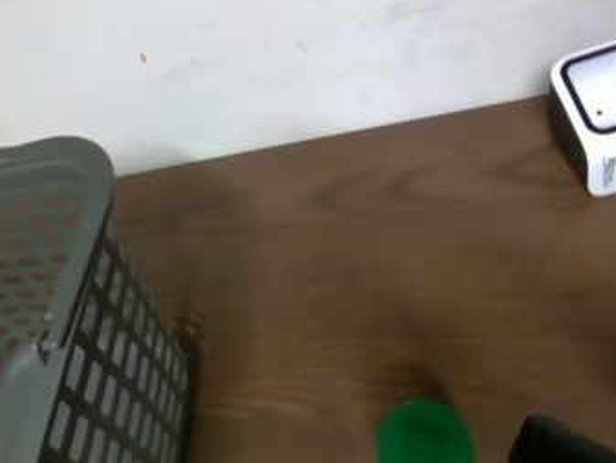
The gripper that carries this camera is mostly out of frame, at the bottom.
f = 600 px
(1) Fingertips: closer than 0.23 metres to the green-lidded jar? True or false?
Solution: False
